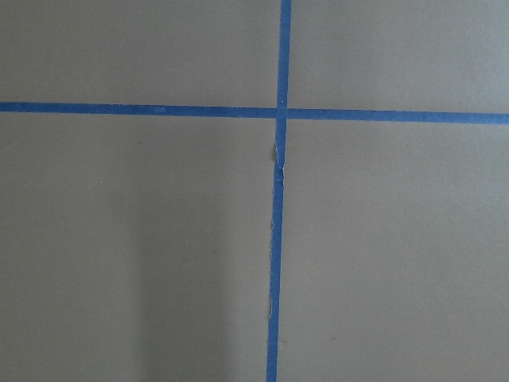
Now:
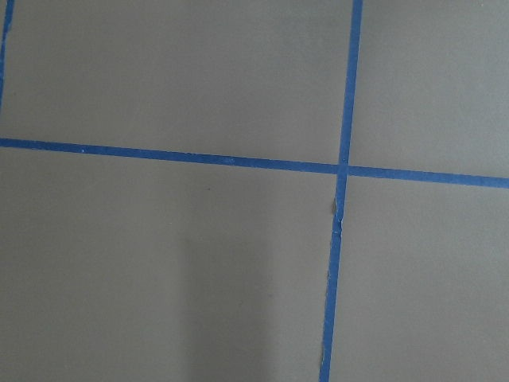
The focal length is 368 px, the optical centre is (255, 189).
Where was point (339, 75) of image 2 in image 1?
[273, 10]
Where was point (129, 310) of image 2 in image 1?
[63, 278]
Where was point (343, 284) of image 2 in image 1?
[288, 233]
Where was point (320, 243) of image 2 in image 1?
[262, 192]
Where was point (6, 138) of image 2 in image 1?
out of view
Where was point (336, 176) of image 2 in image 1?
[275, 120]
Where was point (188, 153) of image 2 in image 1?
[115, 105]
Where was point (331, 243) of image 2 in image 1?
[273, 192]
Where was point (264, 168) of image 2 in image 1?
[198, 116]
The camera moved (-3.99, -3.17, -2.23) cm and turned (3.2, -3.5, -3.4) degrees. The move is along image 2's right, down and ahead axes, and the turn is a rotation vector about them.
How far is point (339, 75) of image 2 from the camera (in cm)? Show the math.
Match in image 1: (273, 10)
Lens distortion: small
With the camera's turn undone = (273, 10) rotated by (-3.2, 3.5, 3.4) degrees = (305, 36)
Disparity in y = 36 - 75 = -39 px
Pixels from centre = 36 - 189 = -153 px
Depth = (focal length * move down - pixels from centre * move ahead) / disparity = (368 * (-3.17) - (-153) * (-2.23)) / (-39) = (-1166.56 - 341.19) / (-39) = -1507.75 / (-39) = 38.7 cm
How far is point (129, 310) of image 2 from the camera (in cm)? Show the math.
Match in image 1: (63, 278)
Lens distortion: small
With the camera's turn undone = (63, 278) rotated by (-3.2, 3.5, 3.4) degrees = (83, 286)
Disparity in x = 83 - 129 = -46 px
Pixels from centre = 83 - 255 = -172 px
Depth = (focal length * move right - pixels from centre * move ahead) / disparity = (368 * (-3.99) - (-172) * (-2.23)) / (-46) = (-1468.32 - 383.56) / (-46) = -1851.88 / (-46) = 40.3 cm
